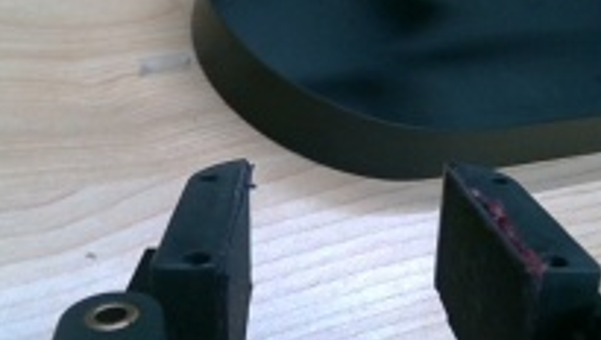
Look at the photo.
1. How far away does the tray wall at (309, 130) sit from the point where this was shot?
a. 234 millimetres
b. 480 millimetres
a
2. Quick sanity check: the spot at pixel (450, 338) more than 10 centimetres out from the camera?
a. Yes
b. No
a
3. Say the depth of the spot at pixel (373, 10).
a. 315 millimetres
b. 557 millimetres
a
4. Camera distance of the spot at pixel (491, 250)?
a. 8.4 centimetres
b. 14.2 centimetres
a
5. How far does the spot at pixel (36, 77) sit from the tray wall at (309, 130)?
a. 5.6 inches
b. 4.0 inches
b
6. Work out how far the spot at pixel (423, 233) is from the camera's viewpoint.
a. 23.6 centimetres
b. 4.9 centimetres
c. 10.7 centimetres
a
